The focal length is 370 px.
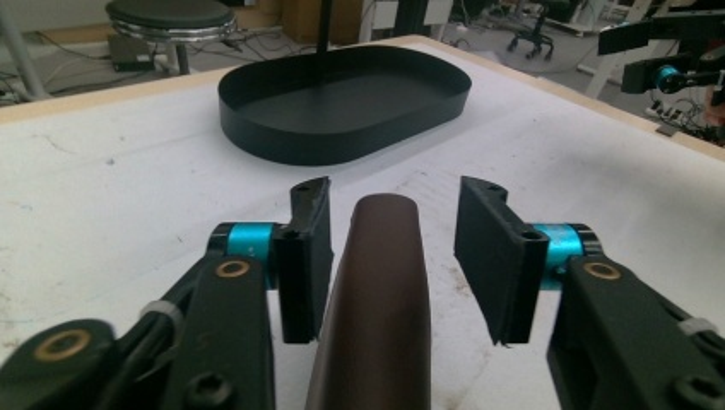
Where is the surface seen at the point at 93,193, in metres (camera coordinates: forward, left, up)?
(0.242, 0.177, 0.007)

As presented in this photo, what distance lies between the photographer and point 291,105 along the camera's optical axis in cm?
38.0

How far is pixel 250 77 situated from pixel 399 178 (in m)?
0.187

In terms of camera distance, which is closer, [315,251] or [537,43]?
[315,251]

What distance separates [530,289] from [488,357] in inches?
5.08

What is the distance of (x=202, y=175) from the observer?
0.274m

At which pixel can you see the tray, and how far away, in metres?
[342, 146], 0.298 metres

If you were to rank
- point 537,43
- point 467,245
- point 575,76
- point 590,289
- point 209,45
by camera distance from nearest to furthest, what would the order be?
point 590,289 → point 467,245 → point 209,45 → point 575,76 → point 537,43

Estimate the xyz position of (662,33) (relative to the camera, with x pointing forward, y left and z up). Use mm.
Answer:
(300, -244, 140)

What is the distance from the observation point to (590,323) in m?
0.061

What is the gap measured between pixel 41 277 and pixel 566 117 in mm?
527

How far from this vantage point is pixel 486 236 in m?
0.094

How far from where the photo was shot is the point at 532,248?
0.077 meters

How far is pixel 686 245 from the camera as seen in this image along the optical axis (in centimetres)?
29.2

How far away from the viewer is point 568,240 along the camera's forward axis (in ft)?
0.275

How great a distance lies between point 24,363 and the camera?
52 millimetres

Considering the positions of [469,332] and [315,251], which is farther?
[469,332]

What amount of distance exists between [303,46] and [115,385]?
270.8cm
